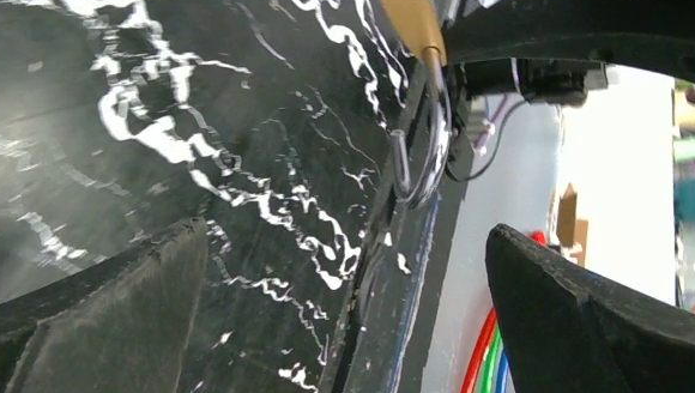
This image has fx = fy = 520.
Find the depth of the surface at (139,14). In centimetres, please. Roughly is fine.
22 centimeters

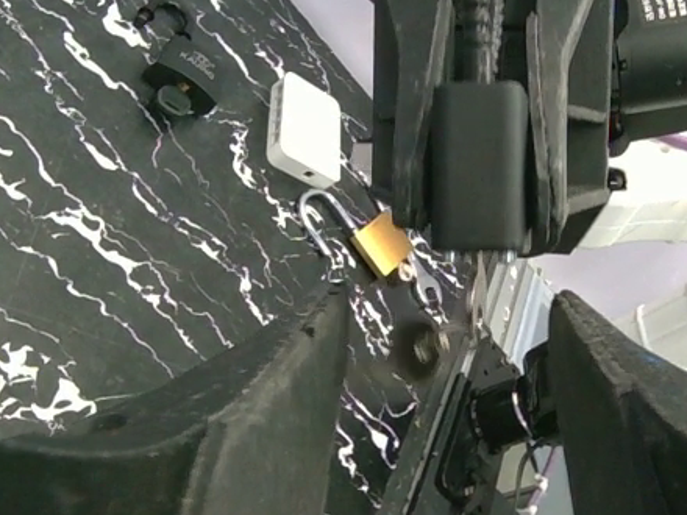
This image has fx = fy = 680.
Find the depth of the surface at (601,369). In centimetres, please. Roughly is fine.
9 centimeters

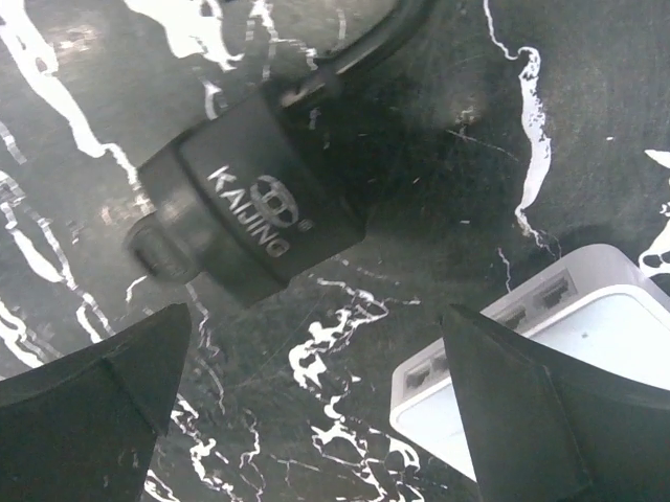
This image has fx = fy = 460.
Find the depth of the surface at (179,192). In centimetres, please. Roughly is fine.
13 centimeters

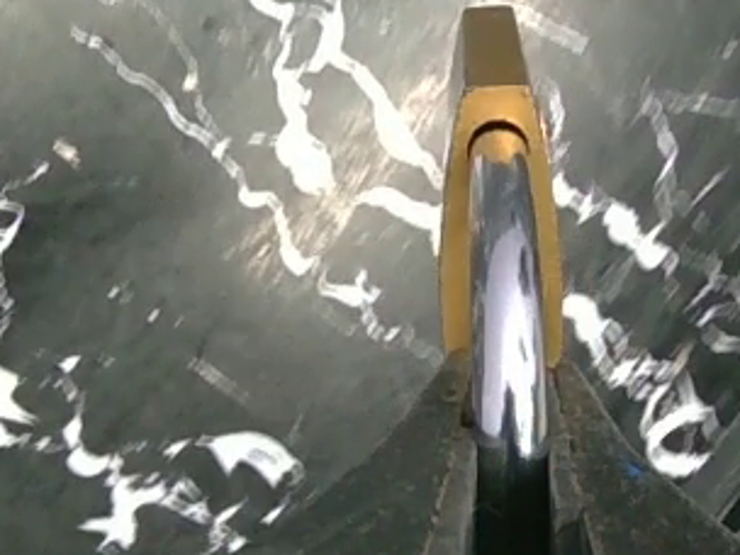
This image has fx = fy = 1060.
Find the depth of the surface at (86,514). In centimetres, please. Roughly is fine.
31 centimeters

